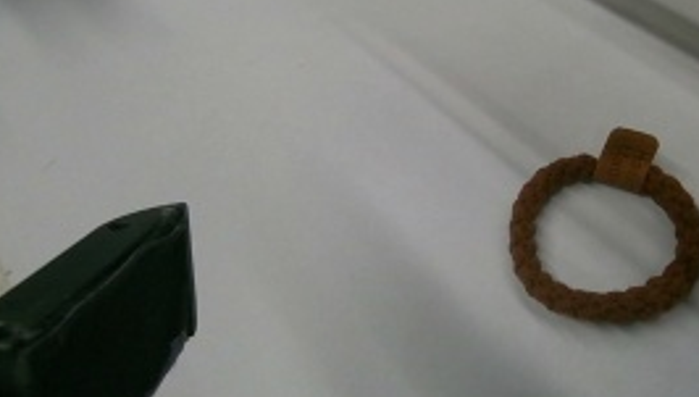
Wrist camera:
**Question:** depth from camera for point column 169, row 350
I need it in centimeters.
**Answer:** About 8.5 centimeters

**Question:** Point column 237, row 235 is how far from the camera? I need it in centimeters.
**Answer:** About 19.7 centimeters

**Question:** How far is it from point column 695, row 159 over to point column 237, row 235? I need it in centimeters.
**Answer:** About 14.7 centimeters

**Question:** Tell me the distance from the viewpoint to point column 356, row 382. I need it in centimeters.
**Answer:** About 16.2 centimeters

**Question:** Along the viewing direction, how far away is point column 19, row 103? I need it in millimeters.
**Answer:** About 266 millimeters

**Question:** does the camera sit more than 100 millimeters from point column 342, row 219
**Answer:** Yes

